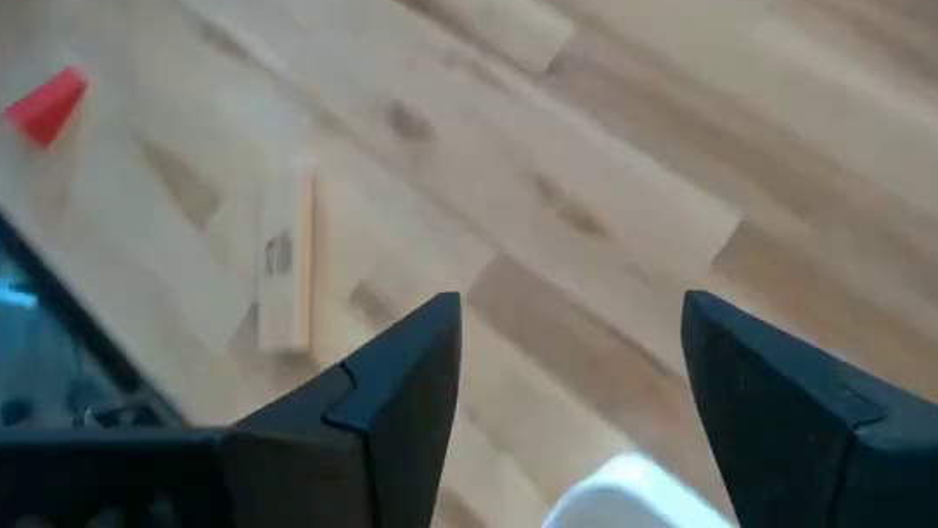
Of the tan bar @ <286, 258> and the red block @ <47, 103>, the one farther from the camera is the red block.
